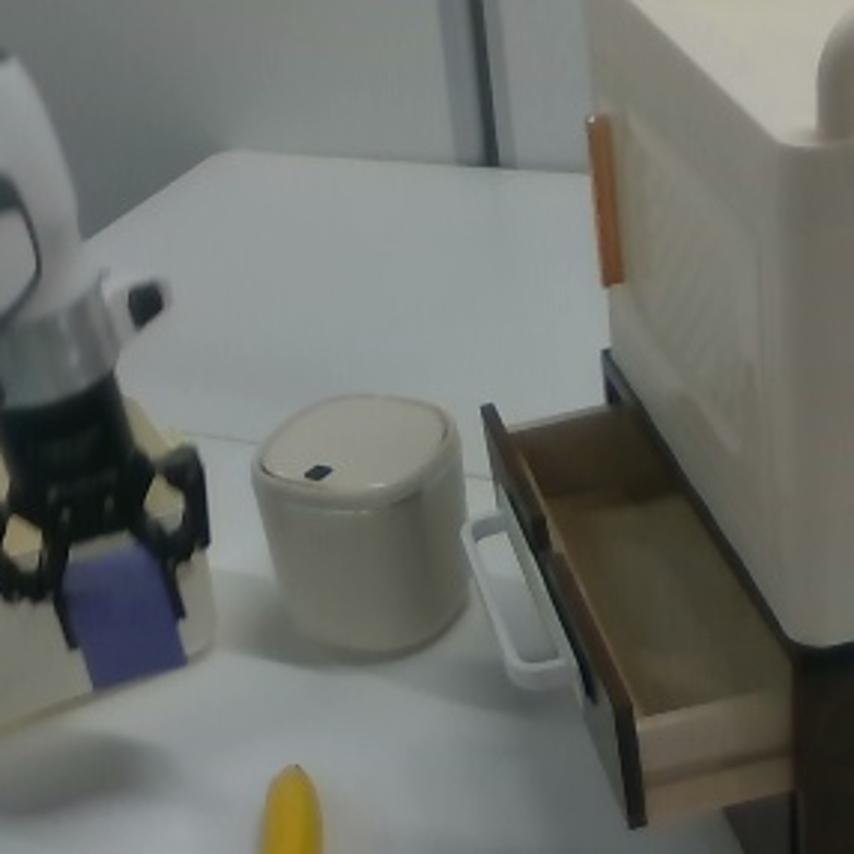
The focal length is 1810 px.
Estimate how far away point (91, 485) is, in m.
1.030
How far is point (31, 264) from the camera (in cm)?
89.4
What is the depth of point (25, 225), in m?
0.887
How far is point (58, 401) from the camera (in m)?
0.992
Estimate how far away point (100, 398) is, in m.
0.987
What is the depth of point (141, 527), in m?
1.046
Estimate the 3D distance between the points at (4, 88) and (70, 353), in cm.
14.1
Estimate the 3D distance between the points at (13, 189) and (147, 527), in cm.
23.1
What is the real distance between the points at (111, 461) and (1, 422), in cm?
6.3
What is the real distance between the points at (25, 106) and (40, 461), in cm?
19.3
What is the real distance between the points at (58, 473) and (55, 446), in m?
0.017
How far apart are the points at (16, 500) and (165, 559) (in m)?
0.095
